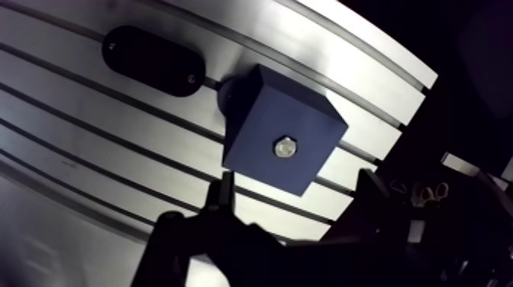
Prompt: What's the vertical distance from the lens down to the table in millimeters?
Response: 266 millimetres.

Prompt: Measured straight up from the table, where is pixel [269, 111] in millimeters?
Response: 71 millimetres.

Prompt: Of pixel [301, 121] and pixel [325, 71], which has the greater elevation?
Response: Pixel [301, 121].

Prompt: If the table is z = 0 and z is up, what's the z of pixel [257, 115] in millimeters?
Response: 71 millimetres.

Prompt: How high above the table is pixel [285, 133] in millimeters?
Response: 71 millimetres.

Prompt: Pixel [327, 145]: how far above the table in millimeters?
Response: 71 millimetres.

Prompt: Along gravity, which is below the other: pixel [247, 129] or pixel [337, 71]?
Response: Pixel [337, 71].

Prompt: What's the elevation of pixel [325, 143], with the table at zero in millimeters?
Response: 71 millimetres.

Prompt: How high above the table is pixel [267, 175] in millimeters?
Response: 71 millimetres.

